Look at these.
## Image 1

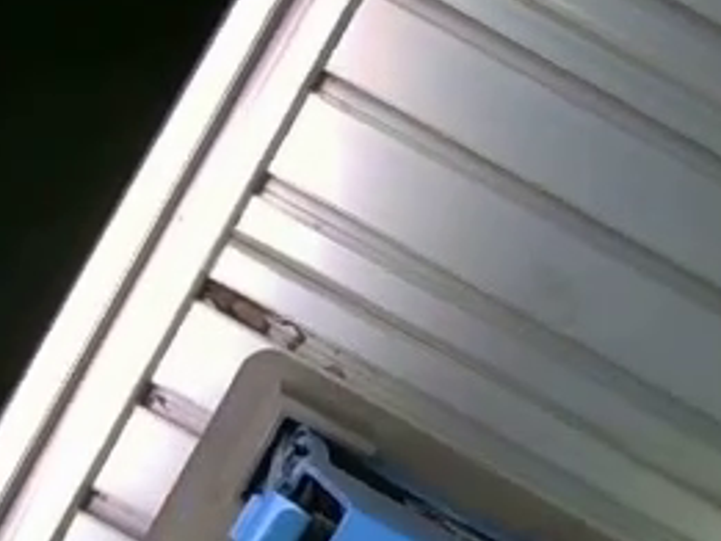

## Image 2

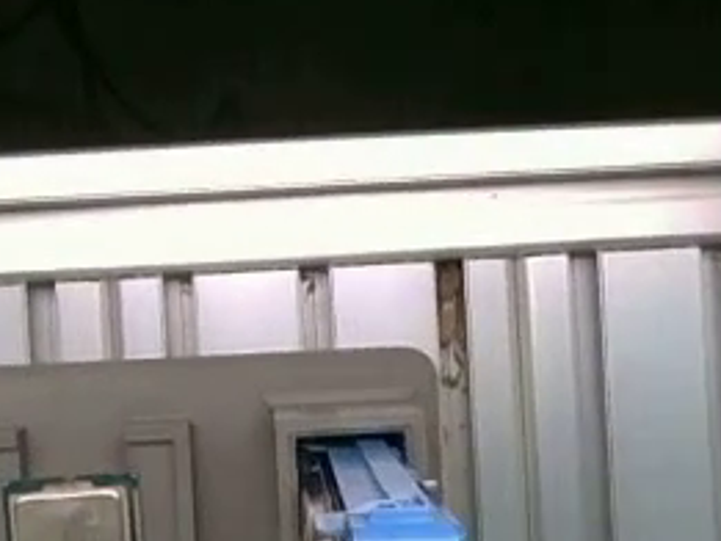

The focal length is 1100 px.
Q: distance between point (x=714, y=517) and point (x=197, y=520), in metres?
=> 0.153
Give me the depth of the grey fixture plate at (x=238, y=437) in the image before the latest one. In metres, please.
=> 0.352
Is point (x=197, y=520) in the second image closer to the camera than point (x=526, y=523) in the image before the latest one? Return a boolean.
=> true
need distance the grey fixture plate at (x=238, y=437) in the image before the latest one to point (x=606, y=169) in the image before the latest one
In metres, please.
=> 0.152
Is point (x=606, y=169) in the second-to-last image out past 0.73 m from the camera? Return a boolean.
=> false
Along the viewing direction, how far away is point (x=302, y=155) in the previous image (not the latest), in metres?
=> 0.367
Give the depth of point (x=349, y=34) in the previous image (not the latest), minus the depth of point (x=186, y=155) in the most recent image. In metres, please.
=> 0.052
